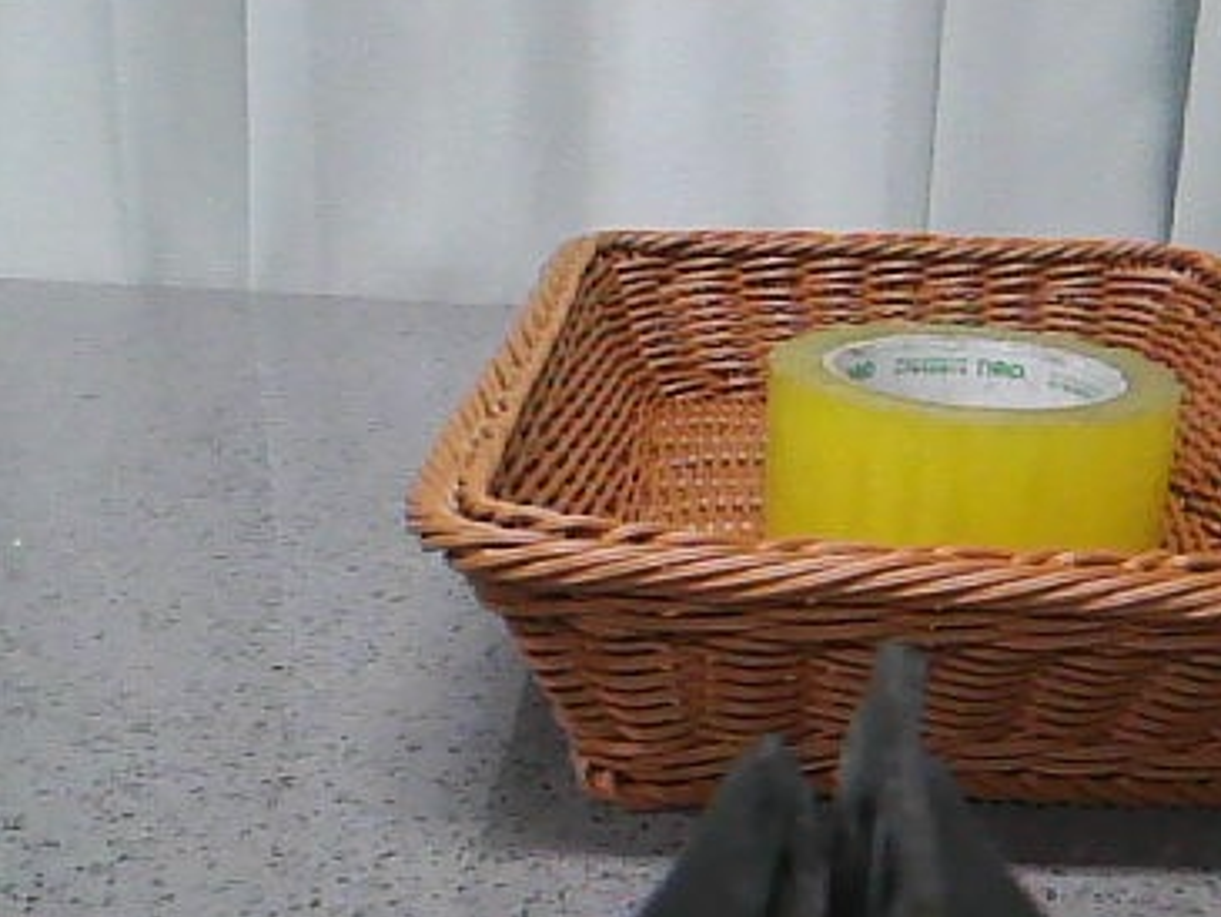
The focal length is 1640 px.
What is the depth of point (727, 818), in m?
0.106
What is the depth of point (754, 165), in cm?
76.6
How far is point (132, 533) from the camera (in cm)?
47.1
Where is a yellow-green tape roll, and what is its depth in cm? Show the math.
Location: (911, 436)
Edge pixels: (767, 427), (1171, 447)
Size in the image = √((1171 - 767)² + (447 - 427)²) = 404 px
True size ≈ 10.4 cm
Distance = focal length · true size / size in the image = 1640 · 10.4 / 404 = 42.2 cm
